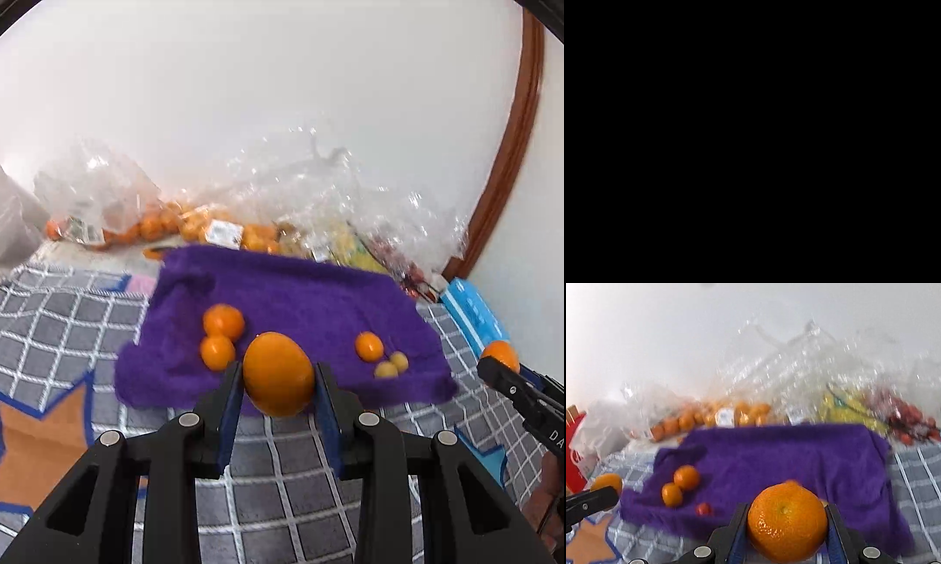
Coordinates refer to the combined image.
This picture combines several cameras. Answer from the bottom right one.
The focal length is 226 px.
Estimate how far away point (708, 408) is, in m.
0.502
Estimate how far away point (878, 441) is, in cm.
32.7
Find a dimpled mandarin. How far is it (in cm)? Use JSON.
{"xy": [787, 522], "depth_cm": 9.7}
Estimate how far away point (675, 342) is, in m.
0.473
